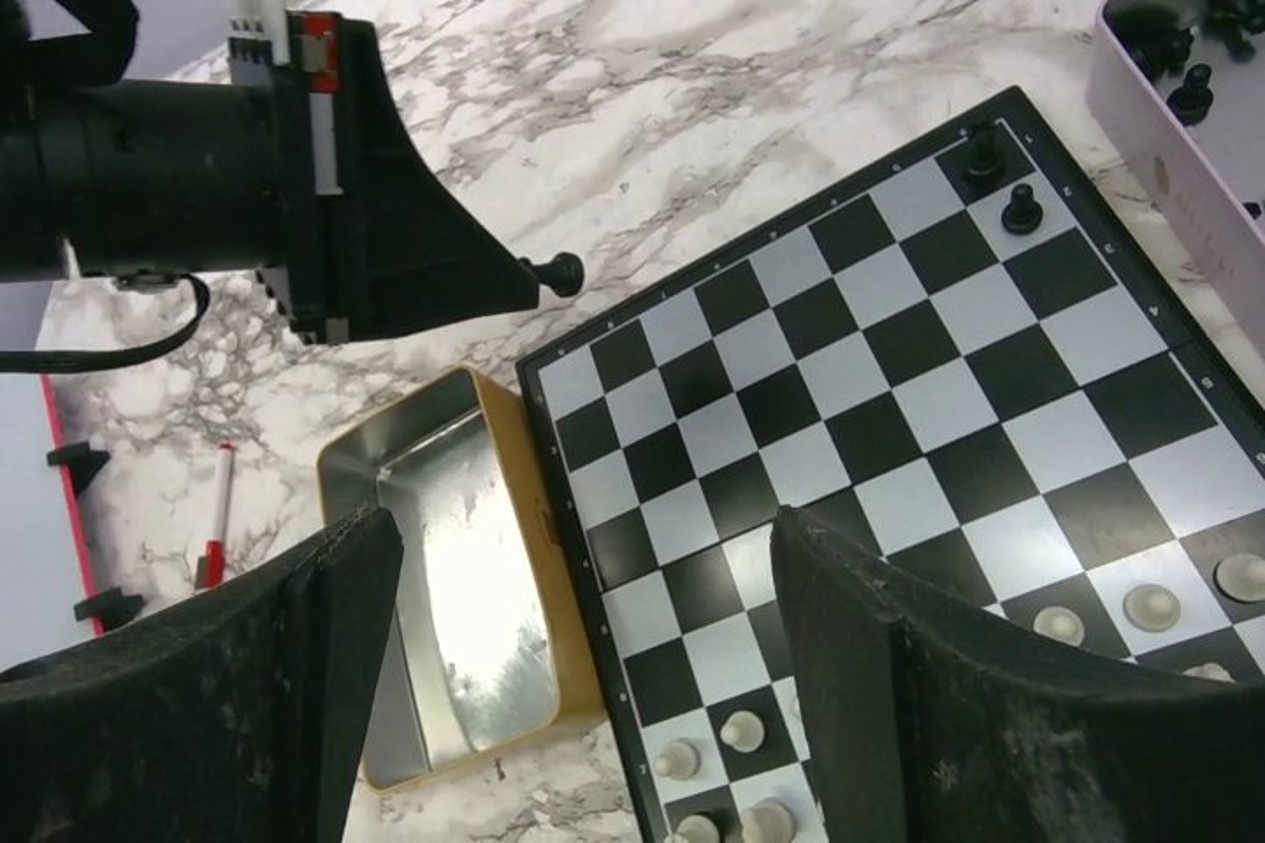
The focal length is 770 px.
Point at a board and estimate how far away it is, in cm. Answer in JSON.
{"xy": [928, 376], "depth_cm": 32.4}
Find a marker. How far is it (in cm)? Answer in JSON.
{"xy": [213, 562], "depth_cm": 51.7}
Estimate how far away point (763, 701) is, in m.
0.32
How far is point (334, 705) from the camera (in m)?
0.11
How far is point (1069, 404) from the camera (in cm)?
29.6
